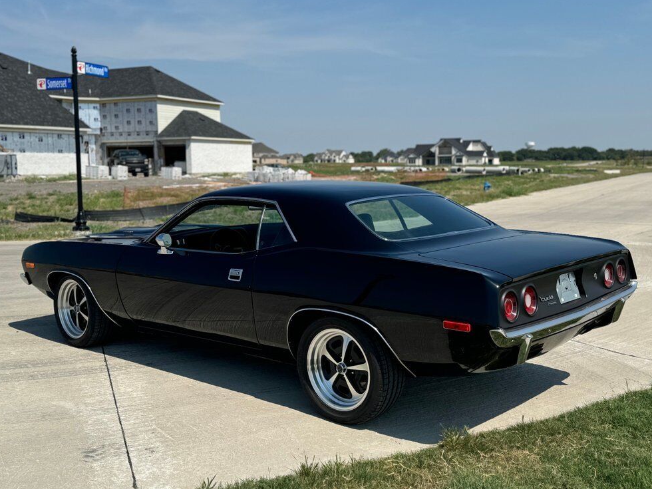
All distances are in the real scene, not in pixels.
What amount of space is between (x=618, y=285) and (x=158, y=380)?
11.4 feet

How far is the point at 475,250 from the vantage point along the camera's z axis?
4.59 meters

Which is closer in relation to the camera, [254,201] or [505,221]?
[254,201]

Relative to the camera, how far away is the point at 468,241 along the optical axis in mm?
4925

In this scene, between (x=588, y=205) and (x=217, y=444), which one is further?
(x=588, y=205)

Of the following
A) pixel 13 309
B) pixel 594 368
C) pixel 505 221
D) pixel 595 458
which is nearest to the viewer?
pixel 595 458

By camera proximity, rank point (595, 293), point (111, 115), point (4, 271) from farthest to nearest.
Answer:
point (111, 115), point (4, 271), point (595, 293)

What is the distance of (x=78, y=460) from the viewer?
4.02 meters

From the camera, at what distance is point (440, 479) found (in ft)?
11.8

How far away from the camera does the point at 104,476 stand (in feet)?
12.5

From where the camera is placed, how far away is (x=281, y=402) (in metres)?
4.97

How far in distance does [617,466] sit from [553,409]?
1064 mm

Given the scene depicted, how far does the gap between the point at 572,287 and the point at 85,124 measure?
172ft

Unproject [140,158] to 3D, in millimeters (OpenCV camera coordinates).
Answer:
(-13012, -6026, 50073)

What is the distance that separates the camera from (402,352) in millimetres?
4186

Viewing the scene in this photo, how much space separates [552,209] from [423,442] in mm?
20474

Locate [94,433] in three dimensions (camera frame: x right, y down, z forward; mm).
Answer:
(-1440, 1177, 4425)

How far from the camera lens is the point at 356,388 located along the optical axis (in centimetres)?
453

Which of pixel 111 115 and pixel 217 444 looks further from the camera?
pixel 111 115

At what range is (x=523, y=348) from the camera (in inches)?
158

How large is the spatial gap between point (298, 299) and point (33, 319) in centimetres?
430

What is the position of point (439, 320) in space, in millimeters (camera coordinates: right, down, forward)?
(641, 428, 4008)

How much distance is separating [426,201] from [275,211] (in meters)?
1.24
